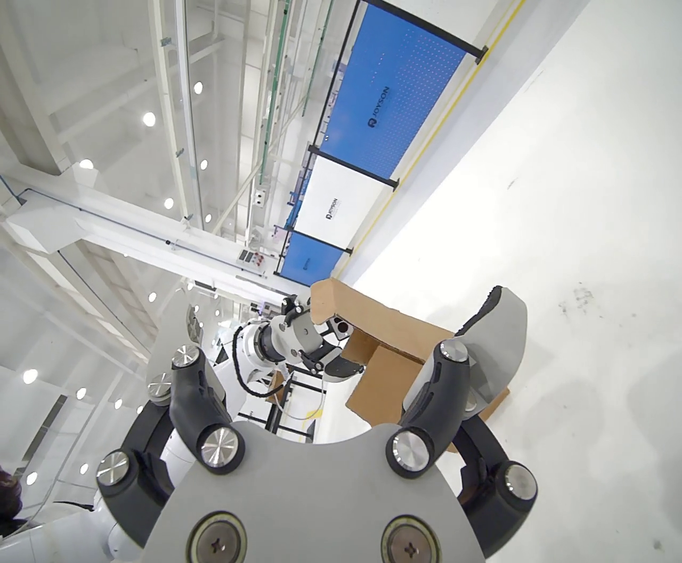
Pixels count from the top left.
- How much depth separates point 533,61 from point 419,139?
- around 1.17 m
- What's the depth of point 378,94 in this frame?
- around 2.25 m
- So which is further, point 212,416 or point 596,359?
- point 596,359
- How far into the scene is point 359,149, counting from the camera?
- around 2.61 m
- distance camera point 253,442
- around 0.06 m
